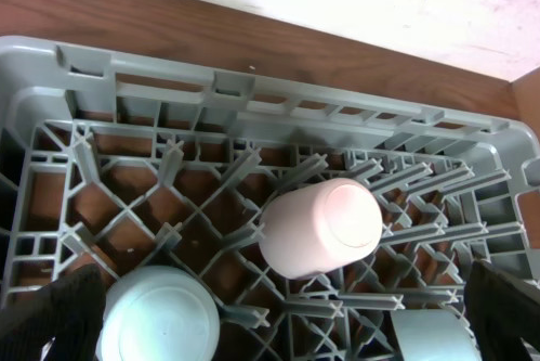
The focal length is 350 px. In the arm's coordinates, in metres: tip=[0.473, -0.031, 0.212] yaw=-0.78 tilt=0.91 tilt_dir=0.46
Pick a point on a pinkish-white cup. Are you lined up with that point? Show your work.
Pinkish-white cup: at (321, 226)
Where the gripper would land if it went straight down: (208, 304)
Offset right in the image ~ 0.069 m
Offset up in the image ~ 0.048 m
Image right, in the arm's axes = (cos(yaw), sin(yaw)) = (cos(-0.78), sin(-0.78)) = (0.711, -0.703)
Image up, in the arm's axes = (-sin(yaw), cos(yaw)) = (0.703, 0.711)
Move = offset right * image right + offset up * image up = 0.069 * (0.711, -0.703) + 0.048 * (0.703, 0.711) = (0.083, -0.014) m
Target = tip + move = (0.473, -0.031) + (0.083, -0.014) = (0.556, -0.045) m
Length of the move = sqrt(0.083**2 + (-0.014)**2) = 0.084 m
Lined up (within 0.02 m)? 0.084 >= 0.02, so no
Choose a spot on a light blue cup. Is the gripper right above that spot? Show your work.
Light blue cup: at (160, 318)
Where the gripper would land if it went straight down: (208, 304)
Offset right in the image ~ -0.023 m
Offset up in the image ~ -0.008 m
Image right, in the arm's axes = (cos(yaw), sin(yaw)) = (cos(-0.78), sin(-0.78)) = (0.711, -0.703)
Image up, in the arm's axes = (-sin(yaw), cos(yaw)) = (0.703, 0.711)
Move = offset right * image right + offset up * image up = -0.023 * (0.711, -0.703) + (-0.008) * (0.703, 0.711) = (-0.022, 0.010) m
Target = tip + move = (0.473, -0.031) + (-0.022, 0.010) = (0.451, -0.021) m
Length of the move = sqrt((-0.022)**2 + 0.010**2) = 0.024 m
Lined up (within 0.02 m)? 0.024 >= 0.02, so no
